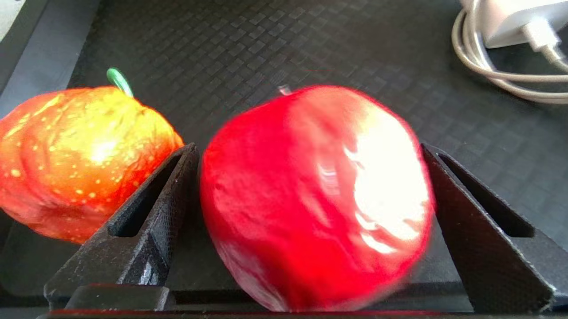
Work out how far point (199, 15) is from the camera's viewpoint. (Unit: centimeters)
22.7 centimeters

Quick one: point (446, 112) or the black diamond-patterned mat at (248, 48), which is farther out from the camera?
the black diamond-patterned mat at (248, 48)

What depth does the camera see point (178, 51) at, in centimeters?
21.6 centimeters

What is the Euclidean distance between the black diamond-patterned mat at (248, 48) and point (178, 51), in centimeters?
5.7 centimeters

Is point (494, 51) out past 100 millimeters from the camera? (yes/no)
yes

